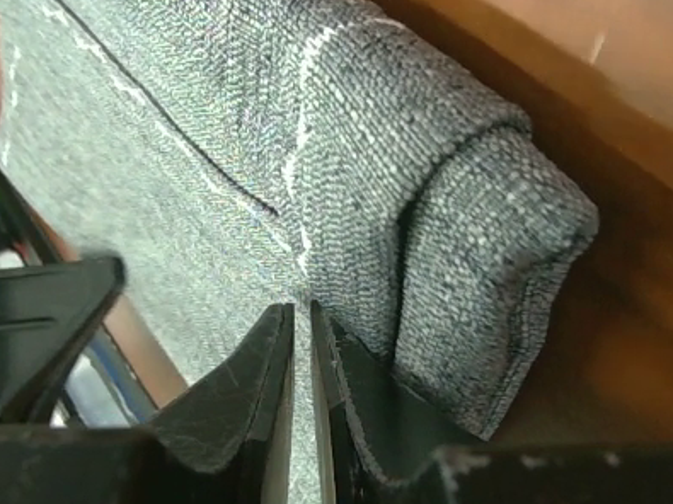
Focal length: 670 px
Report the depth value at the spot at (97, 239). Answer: Approximately 26.7 cm.
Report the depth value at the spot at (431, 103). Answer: Approximately 8.6 cm.
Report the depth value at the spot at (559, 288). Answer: Approximately 9.7 cm.
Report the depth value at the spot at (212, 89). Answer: Approximately 12.8 cm.
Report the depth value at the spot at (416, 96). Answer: Approximately 8.7 cm.
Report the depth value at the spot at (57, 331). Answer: Approximately 26.9 cm.
